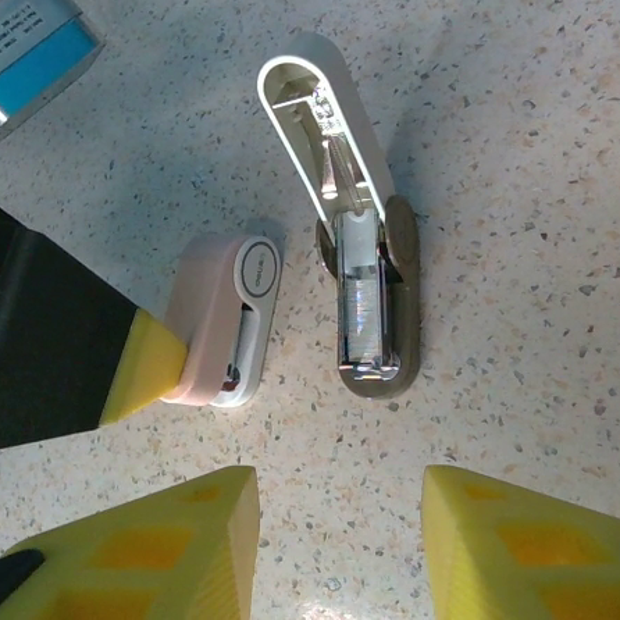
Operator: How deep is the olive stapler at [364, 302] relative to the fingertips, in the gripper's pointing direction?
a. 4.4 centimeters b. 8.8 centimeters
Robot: b. 8.8 centimeters
